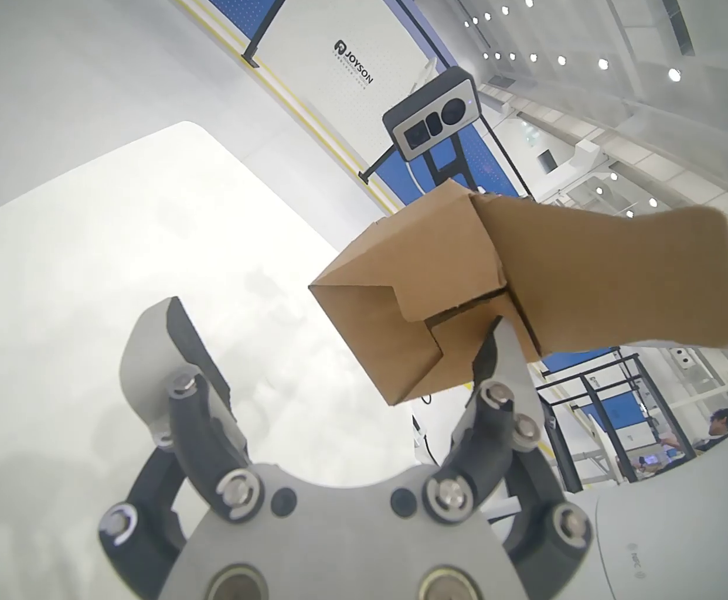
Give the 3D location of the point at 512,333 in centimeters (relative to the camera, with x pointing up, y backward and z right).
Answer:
(-1.3, -11.2, 5.8)

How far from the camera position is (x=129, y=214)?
0.29m

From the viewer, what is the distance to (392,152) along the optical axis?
2.77 m

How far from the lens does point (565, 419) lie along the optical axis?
10.154 feet

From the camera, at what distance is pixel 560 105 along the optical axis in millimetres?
5097

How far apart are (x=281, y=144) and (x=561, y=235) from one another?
235.4 centimetres

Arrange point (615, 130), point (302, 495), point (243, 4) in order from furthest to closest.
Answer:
point (615, 130), point (243, 4), point (302, 495)

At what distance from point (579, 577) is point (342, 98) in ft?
10.16

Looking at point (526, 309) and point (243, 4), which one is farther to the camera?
point (243, 4)

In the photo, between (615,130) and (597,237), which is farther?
(615,130)

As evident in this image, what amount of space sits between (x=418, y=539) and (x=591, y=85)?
6891 mm

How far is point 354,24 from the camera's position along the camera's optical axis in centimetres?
211.7

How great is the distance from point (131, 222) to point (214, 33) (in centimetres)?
296.9

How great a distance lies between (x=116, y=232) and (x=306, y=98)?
2.87 meters

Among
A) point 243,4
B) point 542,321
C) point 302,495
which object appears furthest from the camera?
point 243,4

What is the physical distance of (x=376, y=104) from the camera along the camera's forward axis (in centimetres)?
248.5

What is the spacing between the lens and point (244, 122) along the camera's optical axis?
179.6 centimetres

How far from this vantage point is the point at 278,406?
12.59 inches

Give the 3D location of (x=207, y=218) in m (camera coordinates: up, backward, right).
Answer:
(0.112, -0.370, -0.215)

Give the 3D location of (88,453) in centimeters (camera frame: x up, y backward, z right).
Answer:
(-11.1, -17.6, -19.9)

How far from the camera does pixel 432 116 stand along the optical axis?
207mm

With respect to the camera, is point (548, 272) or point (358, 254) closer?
point (548, 272)

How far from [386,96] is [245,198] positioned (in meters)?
2.59
